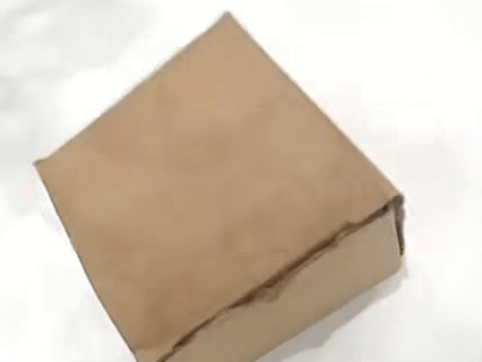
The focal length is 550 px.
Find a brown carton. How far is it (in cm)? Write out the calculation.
Position in the image: (223, 218)
Edge pixels: (104, 306), (334, 124)
Size in pixels = sqrt((334 - 104)^2 + (306 - 124)^2) = 293 px
Physical size: about 8.1 cm
Distance = focal length * physical size / size in pixels = 550 * 8.1 / 293 = 15.2 cm
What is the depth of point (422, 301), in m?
0.20
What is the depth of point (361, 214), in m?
0.14
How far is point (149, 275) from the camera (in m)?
0.15
